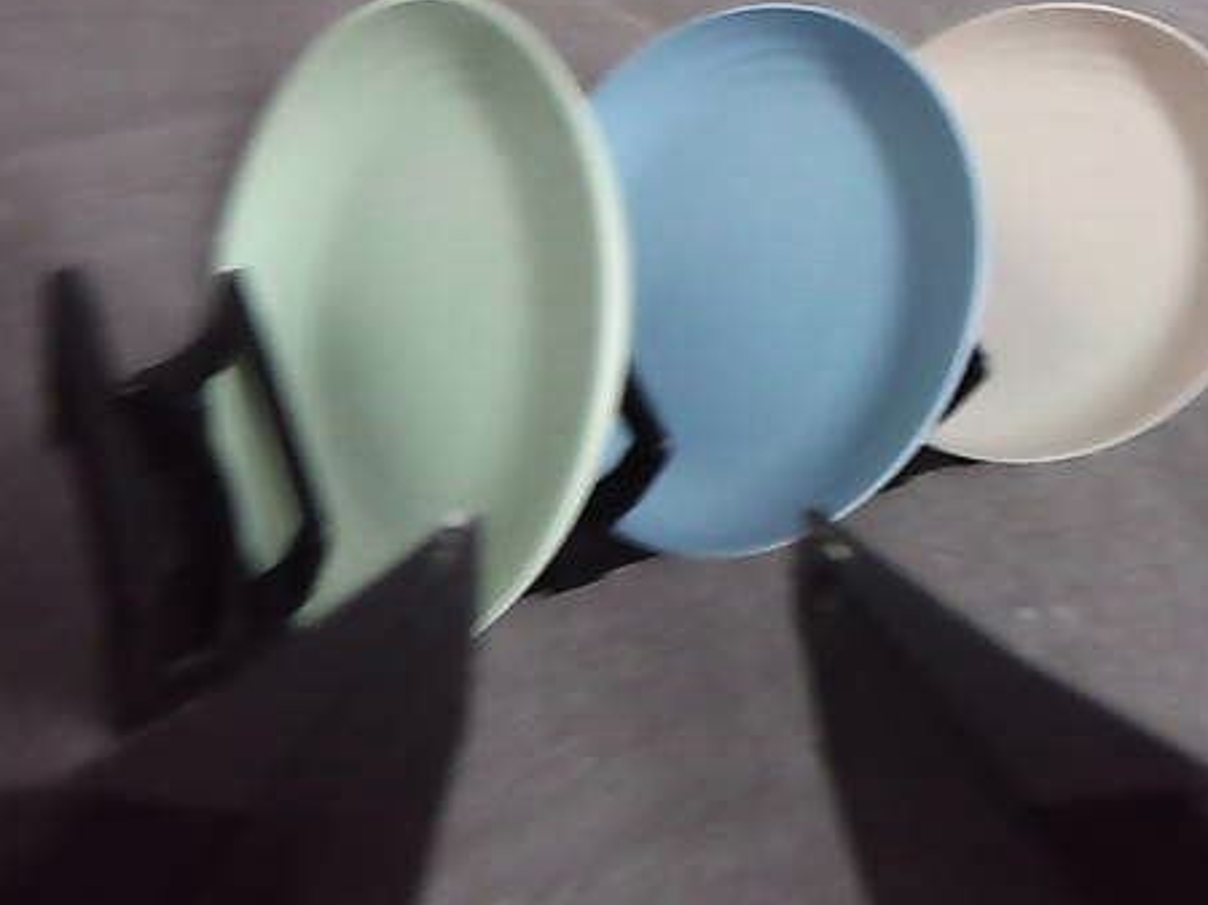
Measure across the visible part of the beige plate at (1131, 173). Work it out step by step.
Real size ≈ 18.6 cm
Opposite edges: (1095, 6), (1114, 441)
Size in the image = √((1114 − 1095)² + (441 − 6)²) = 435 px
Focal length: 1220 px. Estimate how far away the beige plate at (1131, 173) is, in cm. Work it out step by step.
Depth = focal length × real size ÷ size in the image = 1220 × 18.6 ÷ 435 = 52.2 cm
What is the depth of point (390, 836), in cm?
10.2
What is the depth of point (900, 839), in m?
0.102
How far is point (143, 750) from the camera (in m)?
0.084
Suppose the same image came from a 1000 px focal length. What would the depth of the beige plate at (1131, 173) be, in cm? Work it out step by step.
Depth = focal length × real size ÷ size in the image = 1000 × 18.6 ÷ 435 = 42.8 cm
